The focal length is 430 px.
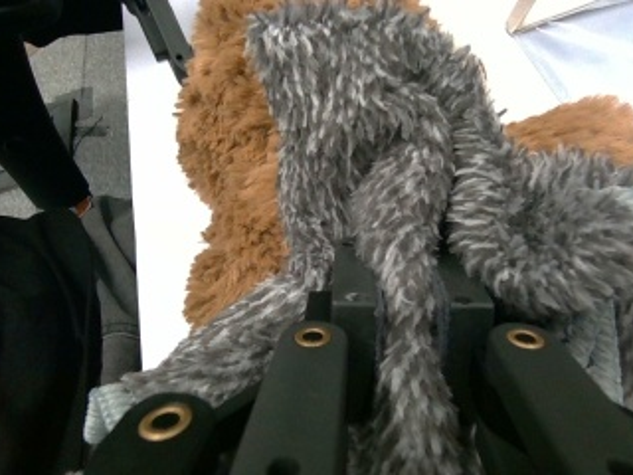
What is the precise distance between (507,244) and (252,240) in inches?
3.91

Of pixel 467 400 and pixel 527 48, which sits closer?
pixel 467 400

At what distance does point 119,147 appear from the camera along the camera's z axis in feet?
4.22

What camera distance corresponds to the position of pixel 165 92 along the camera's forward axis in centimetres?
32.4

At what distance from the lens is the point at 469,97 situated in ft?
0.31

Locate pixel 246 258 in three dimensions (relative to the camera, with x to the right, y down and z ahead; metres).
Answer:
(-0.026, 0.008, 0.162)

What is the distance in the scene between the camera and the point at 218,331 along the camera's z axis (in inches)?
3.72

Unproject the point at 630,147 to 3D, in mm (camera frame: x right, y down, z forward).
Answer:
(97, -28, 125)

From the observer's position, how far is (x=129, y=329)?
334 millimetres

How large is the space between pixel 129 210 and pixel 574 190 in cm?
43.6

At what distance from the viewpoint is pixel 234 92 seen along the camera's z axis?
0.555ft

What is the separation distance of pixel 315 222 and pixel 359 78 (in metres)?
0.03

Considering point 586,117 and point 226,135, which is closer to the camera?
point 586,117

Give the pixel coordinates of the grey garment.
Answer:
(406,198)

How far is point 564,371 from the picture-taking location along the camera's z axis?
2.34 inches

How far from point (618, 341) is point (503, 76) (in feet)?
0.78

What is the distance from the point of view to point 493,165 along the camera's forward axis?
3.56 inches

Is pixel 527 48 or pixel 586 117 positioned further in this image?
pixel 527 48
